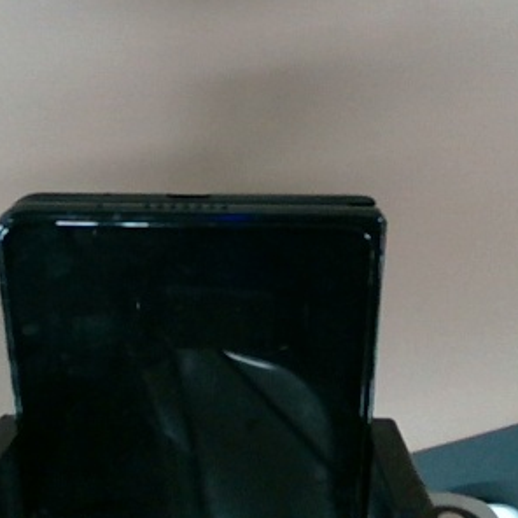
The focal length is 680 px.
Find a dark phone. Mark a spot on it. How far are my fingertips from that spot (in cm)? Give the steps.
Where the fingertips would meet: pixel (197, 442), depth ≈ 16.4 cm
Dark phone: pixel (193, 331), depth ≈ 12.7 cm
Ahead = object depth - fingertip depth = 12.7 - 16.4 = -3.7 cm
Right of the fingertips ≈ 0.2 cm
Down from the fingertips ≈ -3.5 cm
Distance = √(ahead² + right² + down²) = √((-3.7)² + 0.2² + (-3.5)²) = 5.1 cm
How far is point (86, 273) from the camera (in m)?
0.124
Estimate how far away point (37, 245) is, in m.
0.123
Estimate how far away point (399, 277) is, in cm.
35.7
